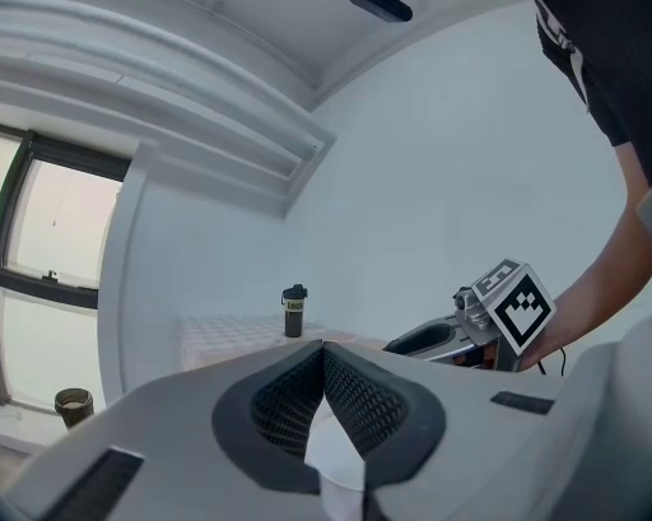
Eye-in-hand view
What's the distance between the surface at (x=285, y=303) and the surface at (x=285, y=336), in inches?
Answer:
5.5 inches
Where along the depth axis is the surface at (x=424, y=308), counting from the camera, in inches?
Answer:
25.9 inches
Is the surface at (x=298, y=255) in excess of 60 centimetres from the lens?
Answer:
Yes
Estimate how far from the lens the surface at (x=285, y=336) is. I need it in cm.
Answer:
78.1 centimetres
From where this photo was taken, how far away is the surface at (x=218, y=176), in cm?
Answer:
106.2 centimetres
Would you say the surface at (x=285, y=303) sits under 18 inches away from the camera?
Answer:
No
